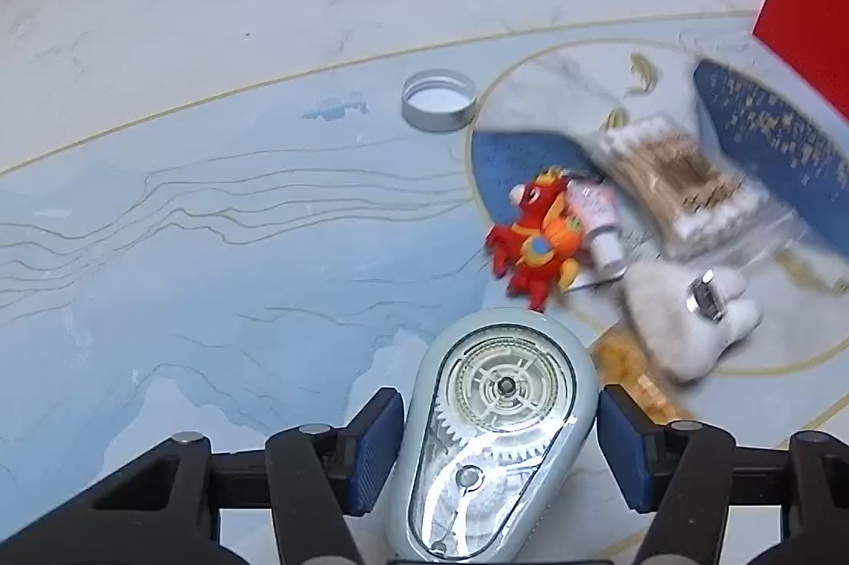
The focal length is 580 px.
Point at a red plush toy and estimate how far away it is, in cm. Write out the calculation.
Position in the image: (542, 243)
Edge pixels: (519, 186), (547, 296)
Size in pixels = sqrt((547 - 519)^2 + (296 - 186)^2) = 114 px
Physical size ≈ 4.8 cm
Distance from the camera = focal length * physical size / size in pixels = 580 * 4.8 / 114 = 24.4 cm
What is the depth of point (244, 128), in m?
0.289
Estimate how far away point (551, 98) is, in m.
0.328
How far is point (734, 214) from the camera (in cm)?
25.7
